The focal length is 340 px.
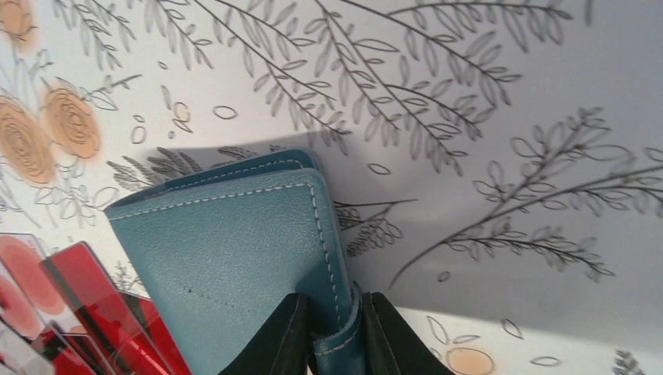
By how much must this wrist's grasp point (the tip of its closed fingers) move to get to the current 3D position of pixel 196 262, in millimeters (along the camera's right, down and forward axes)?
(-42, -12, 4)

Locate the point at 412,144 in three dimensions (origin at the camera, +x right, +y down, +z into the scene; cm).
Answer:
(1.9, -1.1, 7.9)

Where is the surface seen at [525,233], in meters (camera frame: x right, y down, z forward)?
(0.044, 0.010, 0.076)

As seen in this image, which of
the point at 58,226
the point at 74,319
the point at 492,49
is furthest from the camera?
the point at 74,319

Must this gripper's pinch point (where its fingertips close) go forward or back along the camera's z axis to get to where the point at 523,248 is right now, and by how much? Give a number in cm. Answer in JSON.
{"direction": "back", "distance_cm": 1.7}

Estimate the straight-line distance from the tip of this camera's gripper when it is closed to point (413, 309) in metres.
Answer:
0.021

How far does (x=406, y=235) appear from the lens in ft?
0.290

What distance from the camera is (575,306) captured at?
78 millimetres

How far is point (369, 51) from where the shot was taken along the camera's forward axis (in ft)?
0.243

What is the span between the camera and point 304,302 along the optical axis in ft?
0.272

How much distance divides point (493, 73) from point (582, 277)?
5.0cm

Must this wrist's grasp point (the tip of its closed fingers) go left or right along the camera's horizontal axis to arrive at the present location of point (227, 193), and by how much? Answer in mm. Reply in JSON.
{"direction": "left", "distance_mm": 29}

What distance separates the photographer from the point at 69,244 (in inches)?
6.33

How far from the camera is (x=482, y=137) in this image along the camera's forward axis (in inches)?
2.84

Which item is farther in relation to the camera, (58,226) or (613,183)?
(58,226)

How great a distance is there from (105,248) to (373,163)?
13.4 cm

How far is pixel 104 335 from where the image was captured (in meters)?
0.184

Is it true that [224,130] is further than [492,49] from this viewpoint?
Yes

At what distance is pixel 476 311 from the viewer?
89 mm

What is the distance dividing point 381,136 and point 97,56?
95 millimetres

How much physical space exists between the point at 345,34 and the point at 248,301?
76 mm

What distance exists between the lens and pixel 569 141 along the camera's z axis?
0.066m

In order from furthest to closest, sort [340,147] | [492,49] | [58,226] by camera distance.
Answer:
[58,226]
[340,147]
[492,49]

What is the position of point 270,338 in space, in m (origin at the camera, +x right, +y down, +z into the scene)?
(-0.013, 0.030, 0.067)

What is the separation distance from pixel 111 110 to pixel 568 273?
14.2 cm

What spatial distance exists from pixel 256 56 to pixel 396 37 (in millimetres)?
36

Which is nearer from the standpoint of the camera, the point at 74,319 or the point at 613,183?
the point at 613,183
